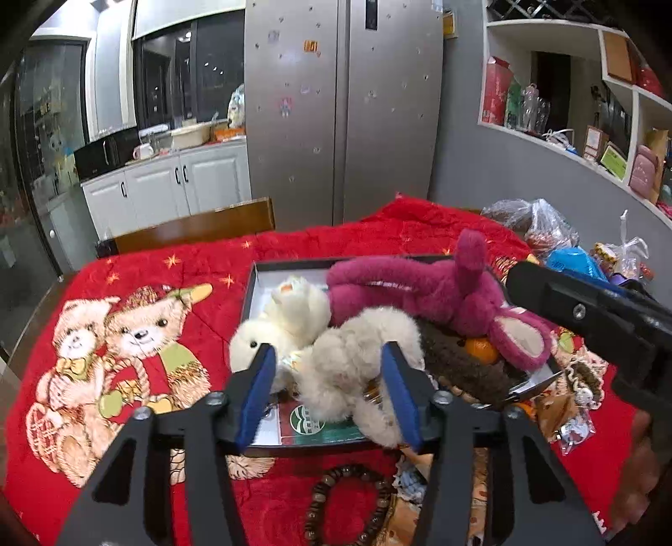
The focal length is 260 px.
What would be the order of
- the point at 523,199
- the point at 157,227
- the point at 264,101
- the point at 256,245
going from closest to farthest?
the point at 256,245 → the point at 157,227 → the point at 523,199 → the point at 264,101

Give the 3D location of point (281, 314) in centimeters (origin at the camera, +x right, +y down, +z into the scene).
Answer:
(-3.7, 2.6, 19.6)

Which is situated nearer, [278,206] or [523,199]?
[523,199]

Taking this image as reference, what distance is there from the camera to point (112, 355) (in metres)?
0.219

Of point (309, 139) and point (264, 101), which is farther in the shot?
point (309, 139)

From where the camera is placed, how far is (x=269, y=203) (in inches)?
20.26

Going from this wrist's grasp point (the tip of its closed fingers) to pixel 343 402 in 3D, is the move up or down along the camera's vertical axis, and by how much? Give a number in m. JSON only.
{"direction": "down", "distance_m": 0.044}

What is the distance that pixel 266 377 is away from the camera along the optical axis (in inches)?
4.08

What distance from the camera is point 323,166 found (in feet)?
3.585

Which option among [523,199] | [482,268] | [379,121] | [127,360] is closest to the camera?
[482,268]

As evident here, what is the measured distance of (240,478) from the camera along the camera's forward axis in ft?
0.487

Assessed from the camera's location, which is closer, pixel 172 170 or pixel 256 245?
pixel 256 245

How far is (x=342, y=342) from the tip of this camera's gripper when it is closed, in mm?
32

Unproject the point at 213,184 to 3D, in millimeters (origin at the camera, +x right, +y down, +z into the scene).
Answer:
(-718, -597, 1404)

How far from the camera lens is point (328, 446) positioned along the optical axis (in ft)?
0.489

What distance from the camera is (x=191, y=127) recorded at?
122.2 cm

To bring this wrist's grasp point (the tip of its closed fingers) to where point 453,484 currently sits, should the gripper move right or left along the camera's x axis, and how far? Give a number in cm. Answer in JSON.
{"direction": "right", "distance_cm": 3.1}

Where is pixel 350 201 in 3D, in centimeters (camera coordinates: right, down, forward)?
(10.5, -38.8, 121.4)

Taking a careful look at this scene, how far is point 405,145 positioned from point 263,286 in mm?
1093

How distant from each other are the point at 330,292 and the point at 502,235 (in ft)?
1.398

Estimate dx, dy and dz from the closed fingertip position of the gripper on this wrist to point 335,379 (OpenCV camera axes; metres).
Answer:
(0.004, 0.027, 0.023)

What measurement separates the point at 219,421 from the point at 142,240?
578 mm

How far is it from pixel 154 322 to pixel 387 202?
1187 millimetres

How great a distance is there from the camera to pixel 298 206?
119.9 centimetres

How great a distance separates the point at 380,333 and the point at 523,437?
4.61 inches

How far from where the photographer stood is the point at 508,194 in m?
0.776

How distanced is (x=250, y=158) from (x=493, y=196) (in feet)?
3.434
